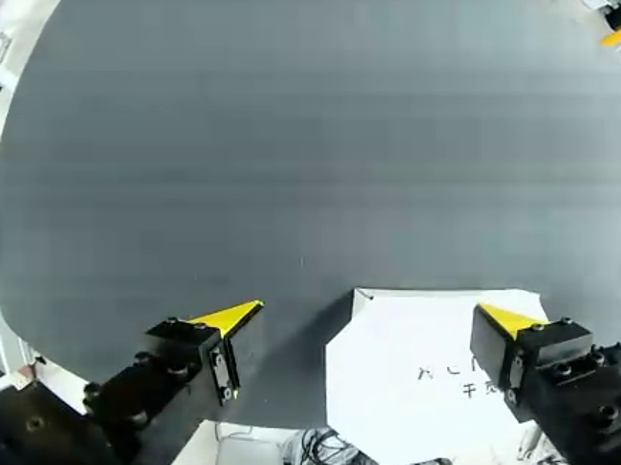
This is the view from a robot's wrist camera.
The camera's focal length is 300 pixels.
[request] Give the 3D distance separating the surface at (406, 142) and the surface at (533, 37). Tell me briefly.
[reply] distance from the surface at (406, 142) to the surface at (533, 37) is roughly 12.4 inches
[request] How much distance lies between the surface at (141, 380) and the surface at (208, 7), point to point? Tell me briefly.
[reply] As the crow flies, the surface at (141, 380) to the surface at (208, 7) is 13.6 inches.
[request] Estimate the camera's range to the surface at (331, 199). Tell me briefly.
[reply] The estimated depth of the surface at (331, 199) from the camera is 10.5 inches.
